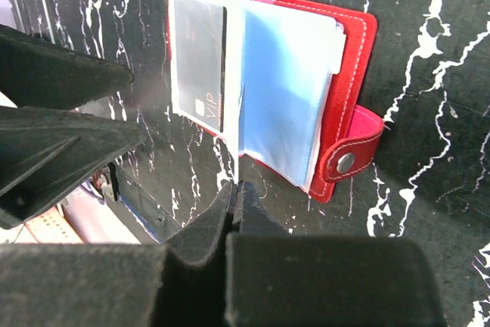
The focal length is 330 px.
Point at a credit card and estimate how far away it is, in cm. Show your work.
Pixel: (199, 27)
Edge pixels: (195, 116), (199, 1)
Size in the image = sqrt((199 - 195)^2 + (116 - 1)^2) = 115 px
Real size ≈ 8.1 cm
Distance from the camera = focal length * real size / size in the image = 330 * 8.1 / 115 = 23.2 cm
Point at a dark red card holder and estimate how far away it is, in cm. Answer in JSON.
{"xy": [351, 126], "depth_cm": 16.6}
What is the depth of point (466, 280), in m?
0.151
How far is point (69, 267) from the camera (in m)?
0.031
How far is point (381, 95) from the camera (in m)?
0.151
